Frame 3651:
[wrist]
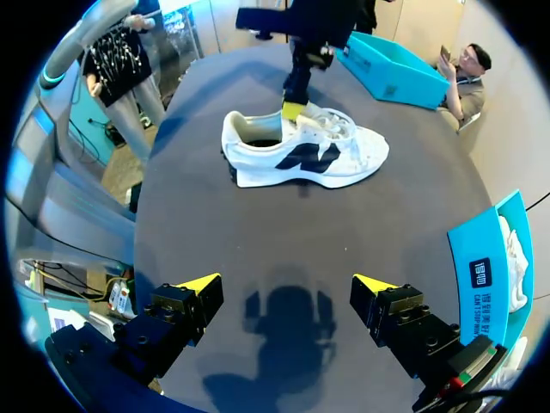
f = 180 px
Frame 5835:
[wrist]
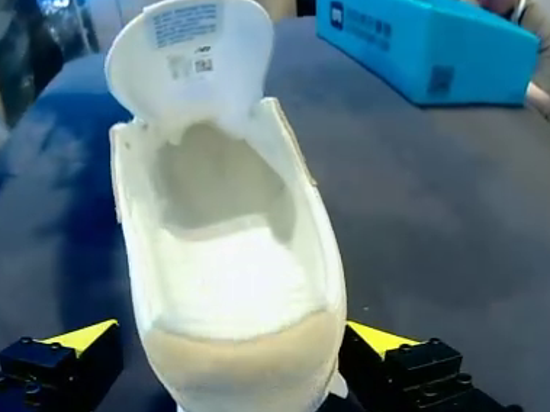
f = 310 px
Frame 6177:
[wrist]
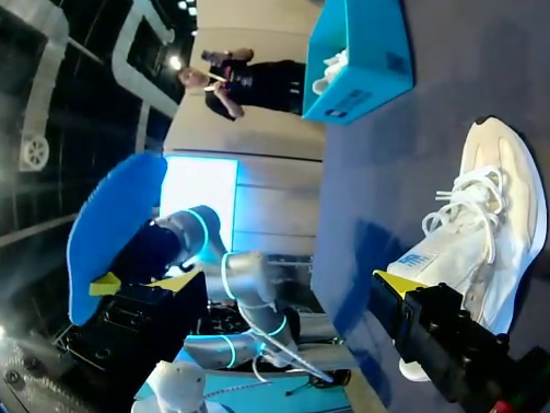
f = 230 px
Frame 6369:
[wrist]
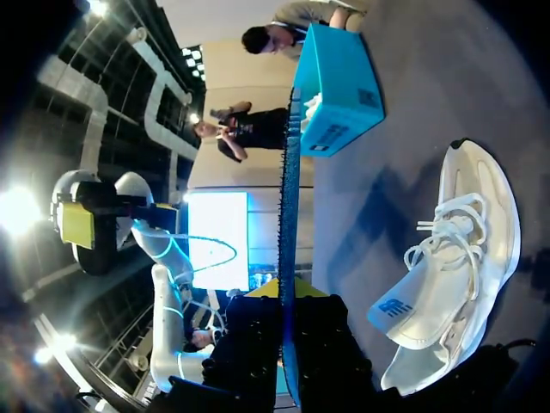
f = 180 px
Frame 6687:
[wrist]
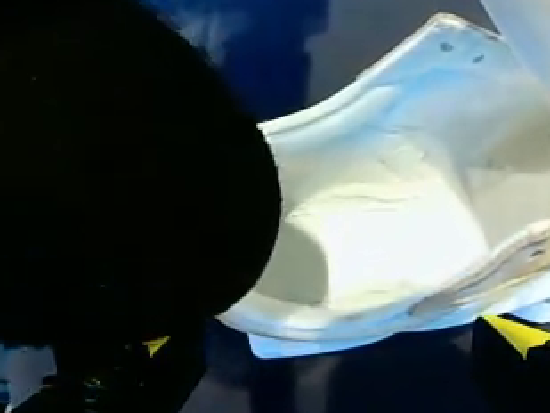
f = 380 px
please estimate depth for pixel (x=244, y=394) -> 0.192 m
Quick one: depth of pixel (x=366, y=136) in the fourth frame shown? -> 0.385 m
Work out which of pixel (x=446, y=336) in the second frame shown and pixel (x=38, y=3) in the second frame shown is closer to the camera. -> pixel (x=446, y=336) in the second frame shown
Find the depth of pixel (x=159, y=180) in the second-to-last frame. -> 3.962 m
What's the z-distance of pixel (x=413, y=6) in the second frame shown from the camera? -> 0.302 m
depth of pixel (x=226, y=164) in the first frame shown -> 0.329 m
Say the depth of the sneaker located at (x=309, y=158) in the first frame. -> 0.255 m
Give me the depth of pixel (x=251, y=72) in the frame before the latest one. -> 1.814 m
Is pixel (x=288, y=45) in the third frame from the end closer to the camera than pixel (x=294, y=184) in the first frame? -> no
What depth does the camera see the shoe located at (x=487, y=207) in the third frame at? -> 0.135 m
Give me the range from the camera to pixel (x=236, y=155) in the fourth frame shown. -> 1.783 m
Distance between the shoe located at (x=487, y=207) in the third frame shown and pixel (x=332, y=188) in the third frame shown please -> 0.655 m
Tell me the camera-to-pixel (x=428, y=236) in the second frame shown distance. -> 0.224 m
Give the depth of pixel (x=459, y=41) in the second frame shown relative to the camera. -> 0.308 m
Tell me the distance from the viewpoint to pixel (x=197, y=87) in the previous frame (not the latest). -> 4.298 m
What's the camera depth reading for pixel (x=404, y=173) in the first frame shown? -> 0.319 m
